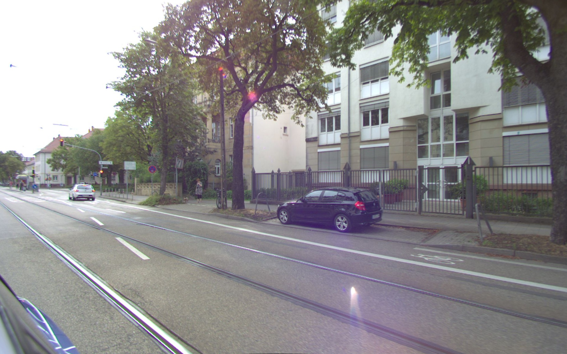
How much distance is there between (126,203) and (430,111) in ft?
82.2

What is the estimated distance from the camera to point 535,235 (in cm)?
822

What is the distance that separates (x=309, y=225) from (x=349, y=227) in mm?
1901

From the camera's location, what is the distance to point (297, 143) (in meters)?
33.0

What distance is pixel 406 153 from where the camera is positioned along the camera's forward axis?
18.9m

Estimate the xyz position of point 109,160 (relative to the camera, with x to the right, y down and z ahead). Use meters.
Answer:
(-25.22, -2.29, 43.73)

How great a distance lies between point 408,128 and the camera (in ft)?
61.9

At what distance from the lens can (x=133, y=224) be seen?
11.4 m

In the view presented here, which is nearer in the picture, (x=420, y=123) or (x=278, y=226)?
(x=278, y=226)

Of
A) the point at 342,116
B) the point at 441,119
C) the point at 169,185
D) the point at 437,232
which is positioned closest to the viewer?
the point at 437,232

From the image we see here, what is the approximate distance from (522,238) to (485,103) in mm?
11248

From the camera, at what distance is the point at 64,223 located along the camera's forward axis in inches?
458

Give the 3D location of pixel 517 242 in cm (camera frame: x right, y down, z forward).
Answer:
(554, 151, 685)

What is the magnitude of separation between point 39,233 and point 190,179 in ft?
51.2

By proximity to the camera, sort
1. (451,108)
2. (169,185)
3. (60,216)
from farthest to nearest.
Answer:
(169,185) > (451,108) > (60,216)

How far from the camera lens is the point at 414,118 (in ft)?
61.8

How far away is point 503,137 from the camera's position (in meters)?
15.4

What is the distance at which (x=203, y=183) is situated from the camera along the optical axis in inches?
995

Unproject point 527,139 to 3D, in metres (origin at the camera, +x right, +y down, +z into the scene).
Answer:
(12.39, -1.76, 14.71)

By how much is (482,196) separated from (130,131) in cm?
4542

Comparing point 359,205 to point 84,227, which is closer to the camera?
point 359,205

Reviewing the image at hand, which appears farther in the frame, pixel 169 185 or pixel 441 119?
pixel 169 185

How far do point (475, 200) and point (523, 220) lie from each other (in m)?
3.48
